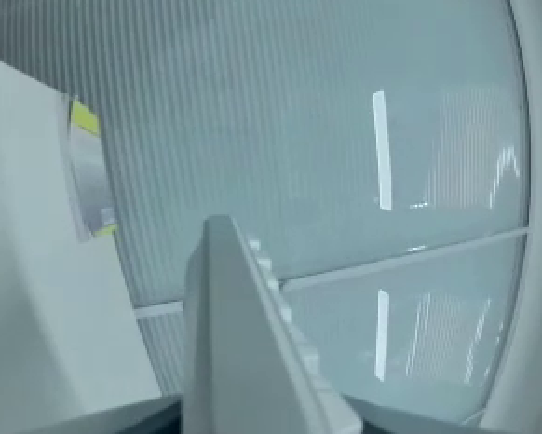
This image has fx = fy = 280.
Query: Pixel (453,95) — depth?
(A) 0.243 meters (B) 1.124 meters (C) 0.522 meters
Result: (C)
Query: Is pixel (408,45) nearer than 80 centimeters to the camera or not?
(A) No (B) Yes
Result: (B)
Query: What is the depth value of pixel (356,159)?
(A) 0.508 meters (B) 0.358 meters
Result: (A)
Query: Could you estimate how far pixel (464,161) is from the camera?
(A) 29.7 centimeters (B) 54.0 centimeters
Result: (B)
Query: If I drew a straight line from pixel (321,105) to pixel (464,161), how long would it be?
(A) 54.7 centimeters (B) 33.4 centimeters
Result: (B)
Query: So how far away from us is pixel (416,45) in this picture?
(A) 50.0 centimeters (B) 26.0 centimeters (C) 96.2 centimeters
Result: (A)
